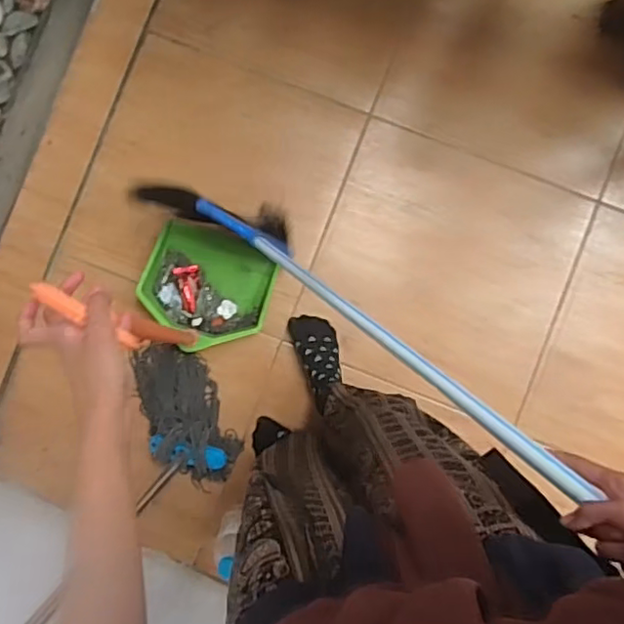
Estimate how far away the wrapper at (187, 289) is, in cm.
120.7
